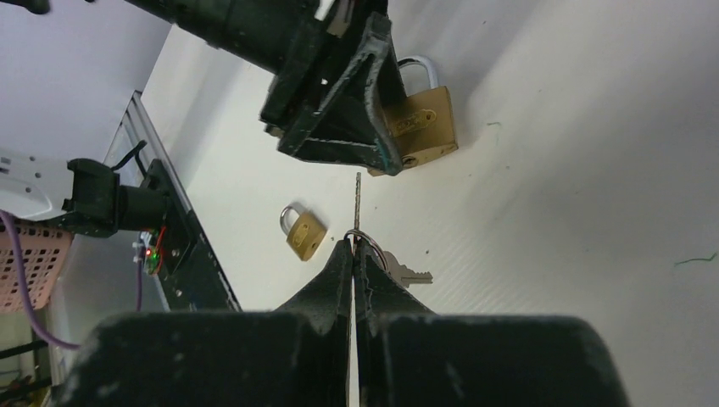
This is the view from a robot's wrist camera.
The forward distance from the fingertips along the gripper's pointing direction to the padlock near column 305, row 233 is 115 mm.
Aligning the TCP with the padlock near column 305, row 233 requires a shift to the left.
